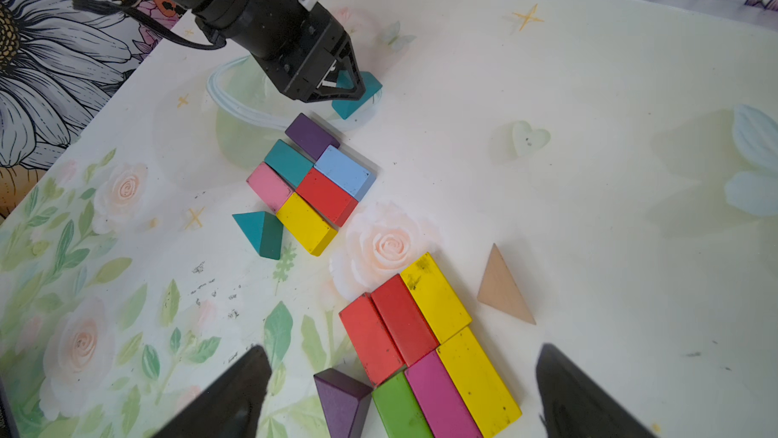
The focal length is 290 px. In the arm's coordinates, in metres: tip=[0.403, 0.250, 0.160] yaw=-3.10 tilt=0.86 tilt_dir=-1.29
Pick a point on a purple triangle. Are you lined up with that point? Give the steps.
Purple triangle: at (343, 406)
Going straight down, the gripper lands at: (449, 333)
Offset right in the picture ~ -0.076 m
Offset up in the picture ~ -0.046 m
Picture right, in the arm's axes = (cos(yaw), sin(yaw)) = (cos(-3.10), sin(-3.10)) = (-0.999, -0.042)
Picture up, in the arm's axes = (-sin(yaw), cos(yaw)) = (0.042, -0.999)
Move = offset right * picture right + offset up * picture up = -0.076 * (-0.999, -0.042) + (-0.046) * (0.042, -0.999) = (0.074, 0.049) m
Goal = tip + move = (0.403, 0.250) + (0.074, 0.049) = (0.477, 0.299) m
Distance to move = sqrt(0.074**2 + 0.049**2) = 0.089 m
Lined up (within 0.02 m)? 0.089 >= 0.02, so no
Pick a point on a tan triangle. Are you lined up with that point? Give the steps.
Tan triangle: at (505, 290)
Going straight down, the gripper lands at: (449, 333)
Offset right in the picture ~ 0.042 m
Offset up in the picture ~ 0.027 m
Picture right, in the arm's axes = (cos(yaw), sin(yaw)) = (cos(-3.10), sin(-3.10)) = (-0.999, -0.042)
Picture up, in the arm's axes = (-sin(yaw), cos(yaw)) = (0.042, -0.999)
Move = offset right * picture right + offset up * picture up = 0.042 * (-0.999, -0.042) + 0.027 * (0.042, -0.999) = (-0.041, -0.029) m
Goal = tip + move = (0.403, 0.250) + (-0.041, -0.029) = (0.362, 0.221) m
Distance to move = sqrt((-0.041)**2 + (-0.029)**2) = 0.050 m
Lined up (within 0.02 m)? 0.050 >= 0.02, so no
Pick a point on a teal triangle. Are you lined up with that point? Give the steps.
Teal triangle: at (260, 232)
Going straight down, the gripper lands at: (449, 333)
Offset right in the picture ~ -0.172 m
Offset up in the picture ~ 0.077 m
Picture right, in the arm's axes = (cos(yaw), sin(yaw)) = (cos(-3.10), sin(-3.10)) = (-0.999, -0.042)
Picture up, in the arm's axes = (-sin(yaw), cos(yaw)) = (0.042, -0.999)
Move = offset right * picture right + offset up * picture up = -0.172 * (-0.999, -0.042) + 0.077 * (0.042, -0.999) = (0.175, -0.070) m
Goal = tip + move = (0.403, 0.250) + (0.175, -0.070) = (0.578, 0.180) m
Distance to move = sqrt(0.175**2 + (-0.070)**2) = 0.188 m
Lined up (within 0.02 m)? 0.188 >= 0.02, so no
